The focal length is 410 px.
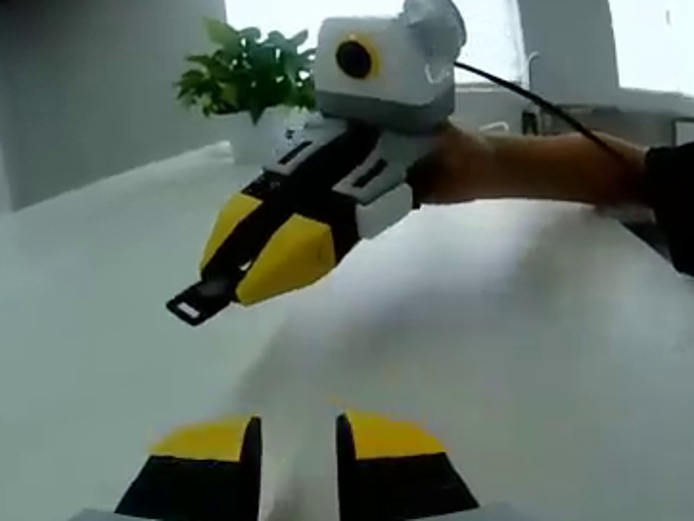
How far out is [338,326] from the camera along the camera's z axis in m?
0.233

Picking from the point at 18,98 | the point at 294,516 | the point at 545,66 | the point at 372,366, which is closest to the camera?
the point at 294,516

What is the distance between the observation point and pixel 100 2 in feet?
7.111

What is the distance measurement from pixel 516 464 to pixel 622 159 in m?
0.307

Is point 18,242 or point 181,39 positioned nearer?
point 18,242

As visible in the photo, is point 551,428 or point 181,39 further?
point 181,39

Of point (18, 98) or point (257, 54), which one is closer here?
point (257, 54)

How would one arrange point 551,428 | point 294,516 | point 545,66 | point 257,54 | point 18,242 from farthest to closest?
point 545,66 > point 257,54 > point 18,242 > point 551,428 > point 294,516

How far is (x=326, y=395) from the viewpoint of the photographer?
17.7cm

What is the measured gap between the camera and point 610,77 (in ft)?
6.260

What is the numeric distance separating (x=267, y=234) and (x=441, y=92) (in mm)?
125

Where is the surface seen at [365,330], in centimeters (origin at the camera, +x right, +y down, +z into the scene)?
(1.1, 3.9, 22.6)

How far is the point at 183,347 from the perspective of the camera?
0.218 metres

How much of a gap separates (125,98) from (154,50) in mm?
419

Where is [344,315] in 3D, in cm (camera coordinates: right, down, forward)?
(-0.1, 3.3, 24.3)

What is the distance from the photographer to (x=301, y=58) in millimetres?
920

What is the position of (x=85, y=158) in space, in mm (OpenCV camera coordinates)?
(-2029, -786, 2631)

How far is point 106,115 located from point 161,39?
737mm

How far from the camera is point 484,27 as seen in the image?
6.735ft

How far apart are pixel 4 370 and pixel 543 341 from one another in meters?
0.319

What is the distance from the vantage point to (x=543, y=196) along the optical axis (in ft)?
1.004

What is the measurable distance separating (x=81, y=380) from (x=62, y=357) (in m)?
0.037

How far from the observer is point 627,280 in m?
0.233
